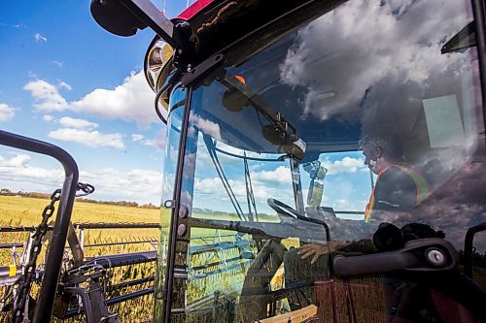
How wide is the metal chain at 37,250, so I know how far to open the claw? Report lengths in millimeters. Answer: About 31 millimeters, judging by the image.
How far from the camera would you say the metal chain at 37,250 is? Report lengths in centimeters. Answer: It's about 105.9 centimeters away.
